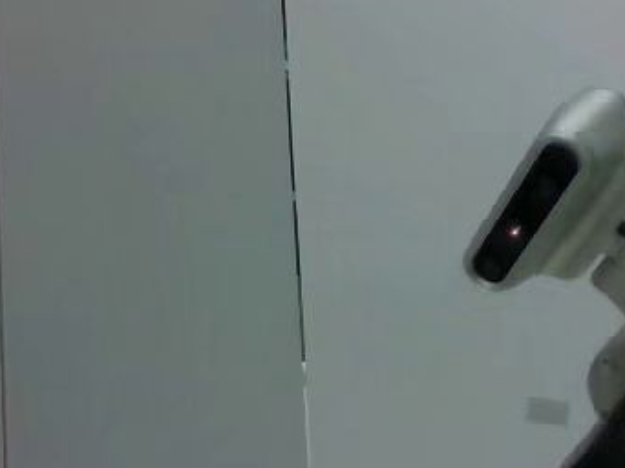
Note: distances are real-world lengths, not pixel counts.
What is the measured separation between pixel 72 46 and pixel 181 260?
175mm

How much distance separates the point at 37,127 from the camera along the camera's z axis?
653 mm

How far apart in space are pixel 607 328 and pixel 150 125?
0.38 metres

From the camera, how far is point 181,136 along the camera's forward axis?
2.642 ft

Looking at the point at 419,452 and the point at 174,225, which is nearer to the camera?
the point at 174,225

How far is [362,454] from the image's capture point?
930 millimetres

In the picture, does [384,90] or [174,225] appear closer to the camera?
[174,225]

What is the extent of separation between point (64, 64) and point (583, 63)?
0.42 meters

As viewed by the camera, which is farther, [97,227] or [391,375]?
[391,375]

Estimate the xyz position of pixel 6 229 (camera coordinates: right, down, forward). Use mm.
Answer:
(-172, -3, 615)

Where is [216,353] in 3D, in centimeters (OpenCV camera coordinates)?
(-7.1, 8.9, 82.0)

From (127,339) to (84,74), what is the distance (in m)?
0.17

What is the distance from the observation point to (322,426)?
0.94 meters

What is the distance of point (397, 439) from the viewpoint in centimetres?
92.1

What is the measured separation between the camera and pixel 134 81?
2.483 feet

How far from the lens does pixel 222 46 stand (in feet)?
2.88

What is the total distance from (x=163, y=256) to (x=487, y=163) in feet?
0.96

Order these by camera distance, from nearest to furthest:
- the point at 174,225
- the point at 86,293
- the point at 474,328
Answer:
the point at 86,293 < the point at 174,225 < the point at 474,328

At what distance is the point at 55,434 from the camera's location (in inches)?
24.95

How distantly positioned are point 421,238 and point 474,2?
0.19 metres

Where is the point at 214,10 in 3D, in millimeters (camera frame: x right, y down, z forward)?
(-76, -174, 873)

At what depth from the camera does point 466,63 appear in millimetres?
927

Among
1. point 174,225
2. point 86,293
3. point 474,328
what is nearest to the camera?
point 86,293
